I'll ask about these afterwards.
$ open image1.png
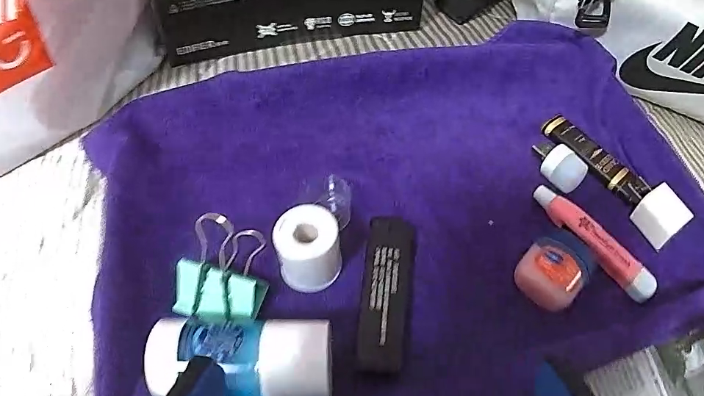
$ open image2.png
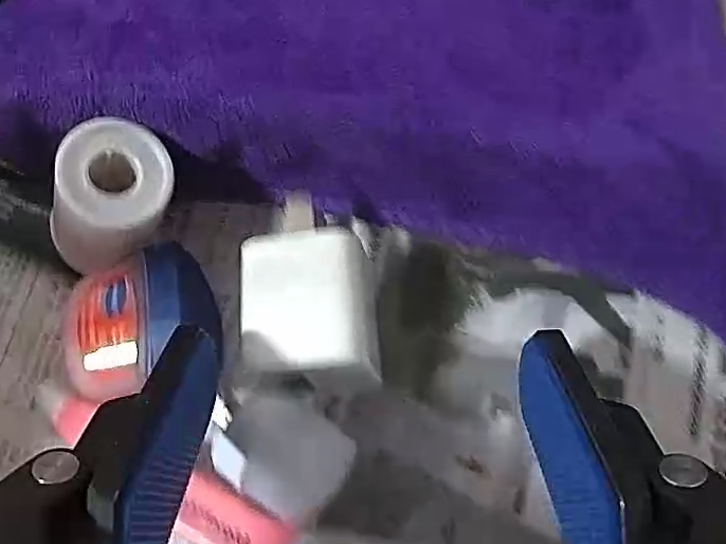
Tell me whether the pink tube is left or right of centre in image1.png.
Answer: right
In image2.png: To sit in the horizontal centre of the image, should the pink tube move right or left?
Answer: right
